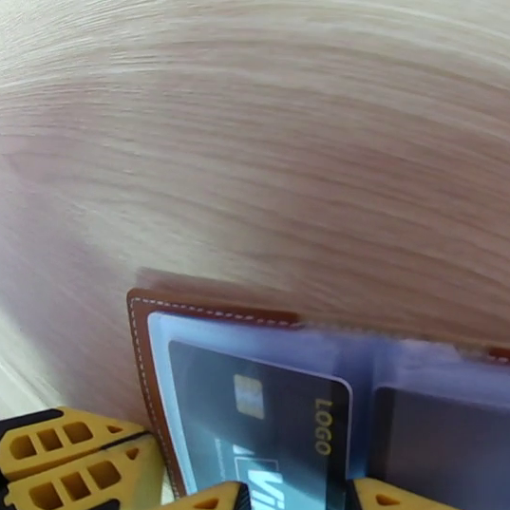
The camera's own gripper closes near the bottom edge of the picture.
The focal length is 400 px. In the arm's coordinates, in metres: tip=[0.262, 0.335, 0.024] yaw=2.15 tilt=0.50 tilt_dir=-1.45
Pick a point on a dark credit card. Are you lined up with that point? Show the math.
Dark credit card: at (278, 427)
Where the gripper would land: (311, 480)
Gap right in the image ≈ -0.010 m
Gap up in the image ≈ 0.015 m
Image right, in the arm's axes = (cos(yaw), sin(yaw)) = (cos(2.15), sin(2.15)) = (-0.547, 0.837)
Image up, in the arm's axes = (-sin(yaw), cos(yaw)) = (-0.837, -0.547)
Move = gap right * image right + gap up * image up = -0.010 * (-0.547, 0.837) + 0.015 * (-0.837, -0.547) = (-0.007, -0.017) m
New position = tip + move = (0.262, 0.335) + (-0.007, -0.017) = (0.255, 0.318) m
Distance to move = sqrt((-0.007)^2 + (-0.017)^2) = 0.018 m
Lined up (within 0.02 m)? 0.018 < 0.02, so yes
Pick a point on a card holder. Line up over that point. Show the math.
Card holder: at (147, 380)
Where the gripper would land: (311, 480)
Gap right in the image ≈ -0.063 m
Gap up in the image ≈ 0.011 m
Image right, in the arm's axes = (cos(yaw), sin(yaw)) = (cos(2.15), sin(2.15)) = (-0.547, 0.837)
Image up, in the arm's axes = (-sin(yaw), cos(yaw)) = (-0.837, -0.547)
Move = gap right * image right + gap up * image up = -0.063 * (-0.547, 0.837) + 0.011 * (-0.837, -0.547) = (0.025, -0.059) m
New position = tip + move = (0.262, 0.335) + (0.025, -0.059) = (0.287, 0.276) m
Distance to move = sqrt(0.025^2 + (-0.059)^2) = 0.064 m
Lined up before moving (within 0.02 m)? 0.064 >= 0.02, so no
